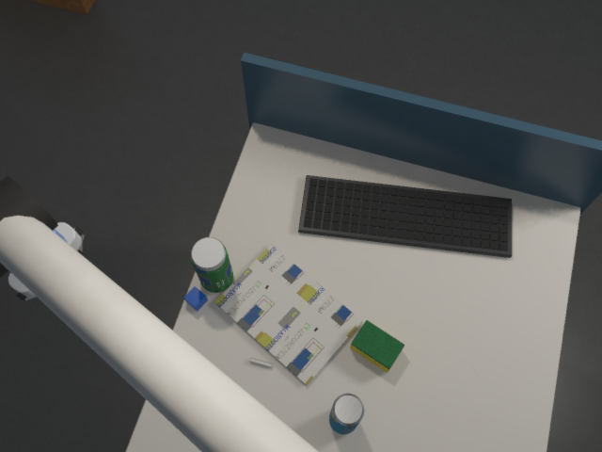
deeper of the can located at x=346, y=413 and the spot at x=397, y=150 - The spot at x=397, y=150
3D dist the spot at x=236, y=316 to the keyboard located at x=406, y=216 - 1.3 ft
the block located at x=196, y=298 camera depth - 4.1 ft
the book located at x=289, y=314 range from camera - 4.1 ft
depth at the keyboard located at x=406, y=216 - 4.4 ft
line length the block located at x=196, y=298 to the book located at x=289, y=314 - 0.6 ft
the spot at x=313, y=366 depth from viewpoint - 4.0 ft
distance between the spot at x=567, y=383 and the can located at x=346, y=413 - 4.4 ft
